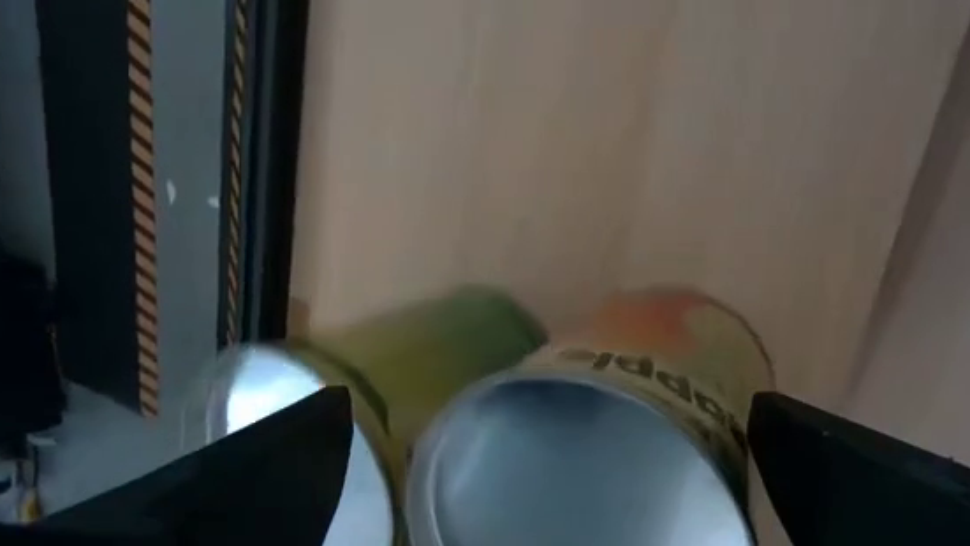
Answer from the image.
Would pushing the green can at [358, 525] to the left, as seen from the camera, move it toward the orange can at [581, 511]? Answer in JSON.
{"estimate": "no"}

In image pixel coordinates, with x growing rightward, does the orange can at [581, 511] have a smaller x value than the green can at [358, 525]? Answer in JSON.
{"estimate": "no"}

